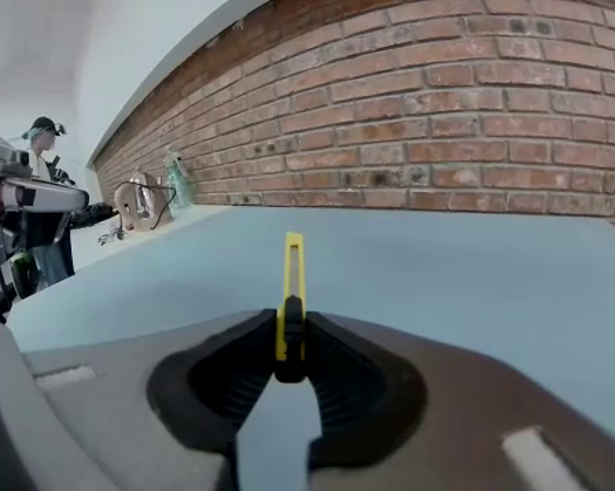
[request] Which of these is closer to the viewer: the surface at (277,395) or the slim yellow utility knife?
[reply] the slim yellow utility knife
